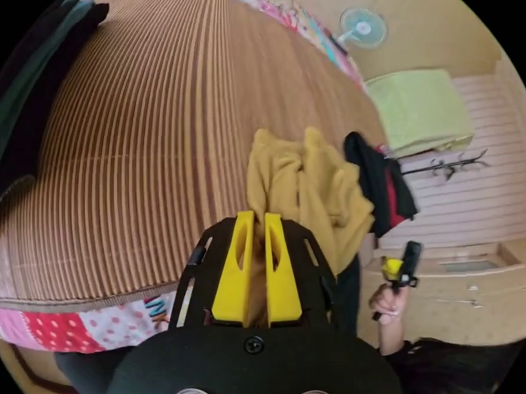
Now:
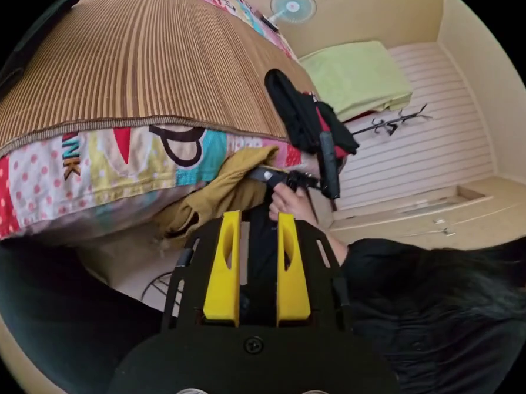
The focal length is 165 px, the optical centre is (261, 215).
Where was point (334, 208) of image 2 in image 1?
[376, 244]
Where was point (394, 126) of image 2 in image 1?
[453, 170]
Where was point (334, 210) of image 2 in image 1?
[376, 247]
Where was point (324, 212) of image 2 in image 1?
[366, 248]
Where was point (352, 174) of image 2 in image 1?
hidden
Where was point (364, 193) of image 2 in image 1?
[410, 234]
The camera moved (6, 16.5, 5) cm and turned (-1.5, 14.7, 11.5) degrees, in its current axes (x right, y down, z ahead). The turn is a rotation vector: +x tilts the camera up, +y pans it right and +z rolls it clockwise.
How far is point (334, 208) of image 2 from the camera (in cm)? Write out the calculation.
Same point in image 1: (376, 244)
Lens distortion: too large to triangulate
Depth by eye ≈ 262.8 cm
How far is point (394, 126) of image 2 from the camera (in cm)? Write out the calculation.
Same point in image 1: (453, 170)
Lens distortion: too large to triangulate
Depth by eye ≈ 149.5 cm
